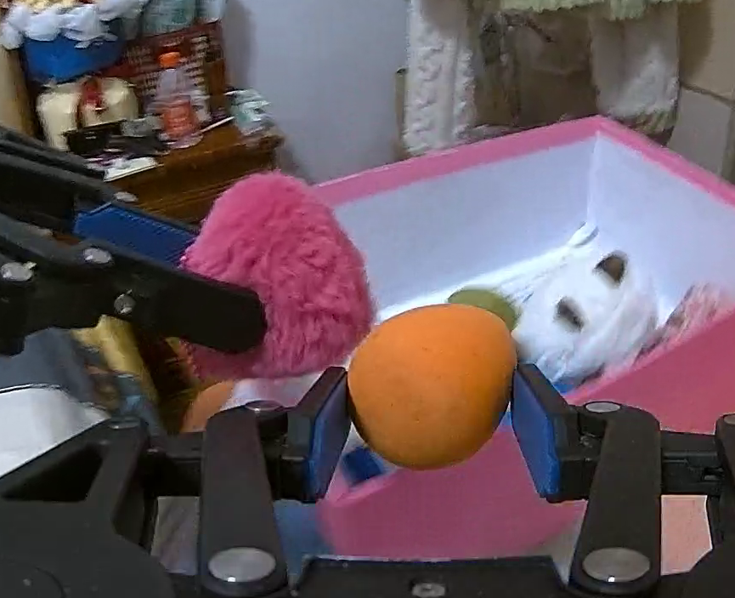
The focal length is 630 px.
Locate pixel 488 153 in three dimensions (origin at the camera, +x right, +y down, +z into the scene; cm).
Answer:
(7.8, -9.4, 40.0)

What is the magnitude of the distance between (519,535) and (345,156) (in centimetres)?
144.1

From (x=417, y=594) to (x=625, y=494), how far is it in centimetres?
3.2

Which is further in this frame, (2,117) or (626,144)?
(2,117)

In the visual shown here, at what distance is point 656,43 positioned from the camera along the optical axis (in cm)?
105.8

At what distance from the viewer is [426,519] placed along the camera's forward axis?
8.83 inches

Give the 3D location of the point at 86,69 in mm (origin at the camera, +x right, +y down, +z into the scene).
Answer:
(-536, -414, 1052)

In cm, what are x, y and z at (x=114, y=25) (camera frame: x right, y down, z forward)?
(-49.2, -50.4, 105.8)

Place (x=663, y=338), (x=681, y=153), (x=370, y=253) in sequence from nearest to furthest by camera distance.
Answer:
(x=663, y=338), (x=370, y=253), (x=681, y=153)

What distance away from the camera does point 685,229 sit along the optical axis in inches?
14.67

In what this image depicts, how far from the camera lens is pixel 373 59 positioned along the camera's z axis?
1.516m

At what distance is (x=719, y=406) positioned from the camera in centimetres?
30.4

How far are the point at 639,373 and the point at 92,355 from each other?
0.828m

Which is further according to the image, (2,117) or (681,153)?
(681,153)

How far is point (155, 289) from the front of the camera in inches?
5.91

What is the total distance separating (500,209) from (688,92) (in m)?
0.951

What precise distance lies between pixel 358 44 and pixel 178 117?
0.596 metres

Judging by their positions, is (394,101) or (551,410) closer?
(551,410)

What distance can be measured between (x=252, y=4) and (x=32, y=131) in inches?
22.42

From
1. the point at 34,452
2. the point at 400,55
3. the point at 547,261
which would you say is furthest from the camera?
the point at 400,55

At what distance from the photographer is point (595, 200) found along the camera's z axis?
1.485 ft

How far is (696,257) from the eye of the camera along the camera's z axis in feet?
1.213

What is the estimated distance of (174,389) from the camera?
3.994ft
